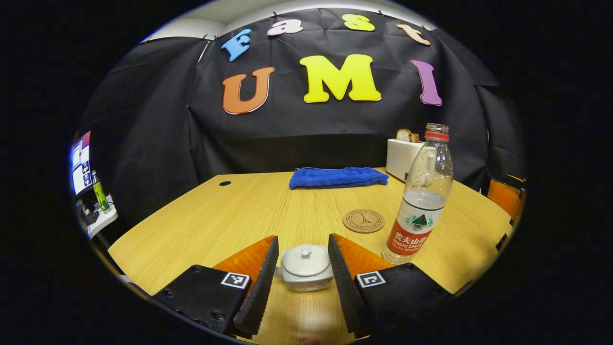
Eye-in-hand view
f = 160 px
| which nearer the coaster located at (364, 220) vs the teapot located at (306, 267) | The teapot |
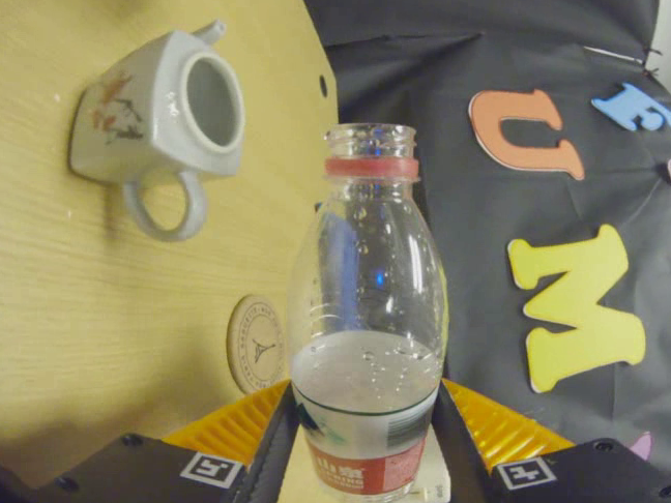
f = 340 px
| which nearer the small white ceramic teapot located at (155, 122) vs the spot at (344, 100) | The small white ceramic teapot located at (155, 122) |
